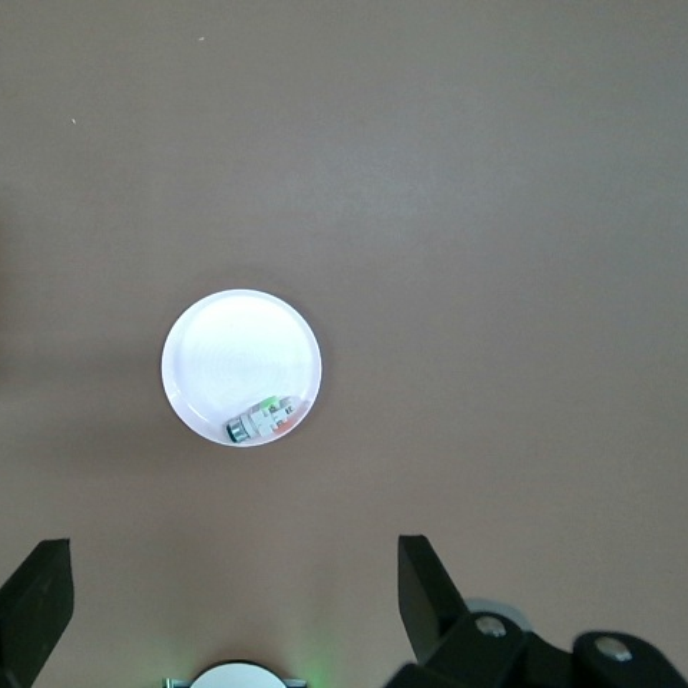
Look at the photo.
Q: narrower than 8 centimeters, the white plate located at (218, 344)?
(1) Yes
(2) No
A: 2
